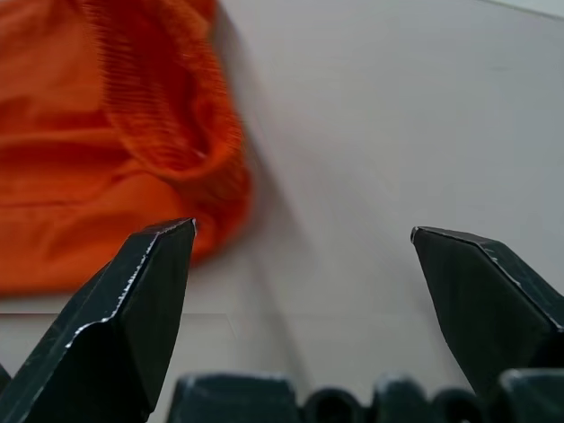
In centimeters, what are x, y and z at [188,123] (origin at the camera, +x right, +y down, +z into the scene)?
(-4.3, -4.1, 16.2)

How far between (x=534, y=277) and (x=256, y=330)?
0.106 metres

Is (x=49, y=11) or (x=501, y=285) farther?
(x=49, y=11)

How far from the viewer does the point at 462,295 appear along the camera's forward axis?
0.255 feet

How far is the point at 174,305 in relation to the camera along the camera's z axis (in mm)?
80

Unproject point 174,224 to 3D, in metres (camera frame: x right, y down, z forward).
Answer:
(-0.028, 0.003, 0.092)

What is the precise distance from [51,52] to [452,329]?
0.291 meters

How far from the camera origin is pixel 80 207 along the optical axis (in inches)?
7.02

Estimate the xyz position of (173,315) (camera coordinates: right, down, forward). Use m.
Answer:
(-0.024, 0.023, 0.079)

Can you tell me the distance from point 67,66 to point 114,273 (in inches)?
9.21

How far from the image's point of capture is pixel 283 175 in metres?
0.176

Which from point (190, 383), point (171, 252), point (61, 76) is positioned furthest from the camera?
point (61, 76)

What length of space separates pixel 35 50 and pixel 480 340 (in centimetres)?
30.7

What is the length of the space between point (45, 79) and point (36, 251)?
0.128 meters

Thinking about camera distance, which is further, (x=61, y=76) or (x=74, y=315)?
(x=61, y=76)

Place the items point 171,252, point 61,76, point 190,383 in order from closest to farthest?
point 190,383 < point 171,252 < point 61,76

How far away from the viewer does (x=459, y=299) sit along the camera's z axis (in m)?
0.079

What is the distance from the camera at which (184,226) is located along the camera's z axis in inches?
3.61

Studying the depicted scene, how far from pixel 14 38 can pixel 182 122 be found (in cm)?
18.5

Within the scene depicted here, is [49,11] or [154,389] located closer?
[154,389]

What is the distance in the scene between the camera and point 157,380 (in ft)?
0.225

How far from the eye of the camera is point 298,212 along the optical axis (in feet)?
0.552

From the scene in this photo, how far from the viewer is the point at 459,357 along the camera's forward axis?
0.078 meters
